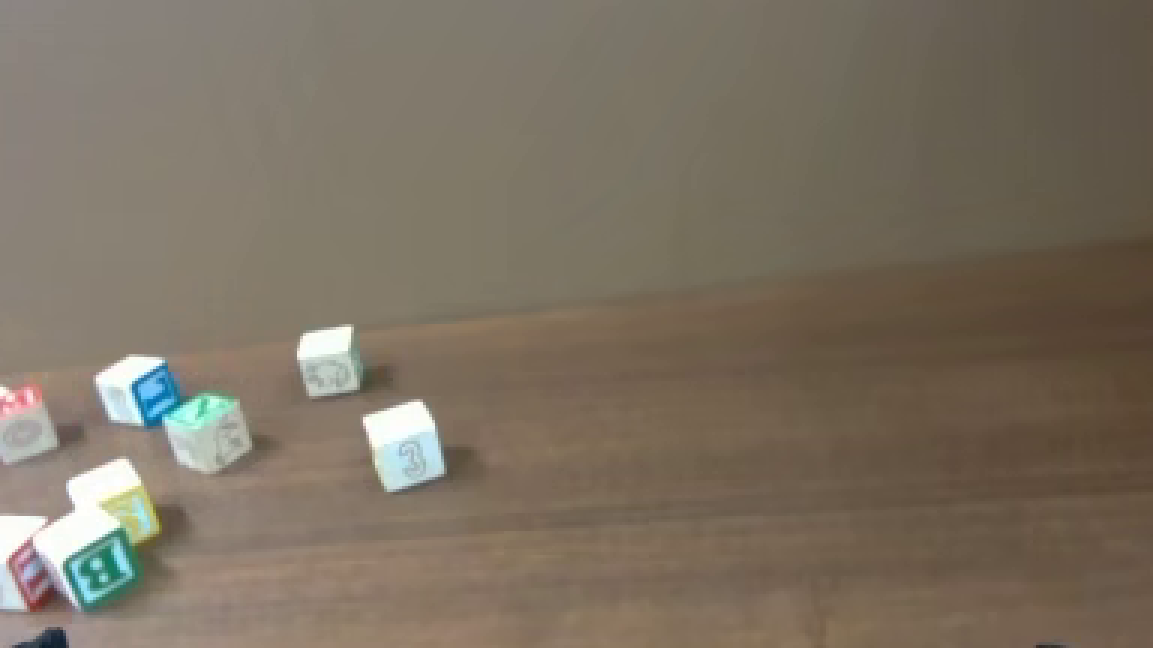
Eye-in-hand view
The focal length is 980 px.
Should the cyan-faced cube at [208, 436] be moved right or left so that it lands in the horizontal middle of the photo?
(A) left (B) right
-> B
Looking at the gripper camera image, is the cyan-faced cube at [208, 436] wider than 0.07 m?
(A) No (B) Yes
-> A
